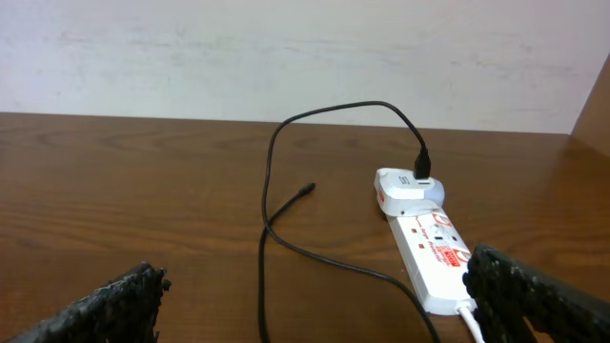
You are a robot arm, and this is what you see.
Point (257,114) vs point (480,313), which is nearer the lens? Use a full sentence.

When point (257,114) and point (480,313) are compared by distance to the camera, the closer is point (480,313).

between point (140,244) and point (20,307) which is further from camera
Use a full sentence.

Between point (140,244) and point (20,307), the greater distance from the camera belongs to point (140,244).

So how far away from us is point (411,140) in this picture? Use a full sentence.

From the viewpoint of this photo, point (411,140) is 54.3 cm away.

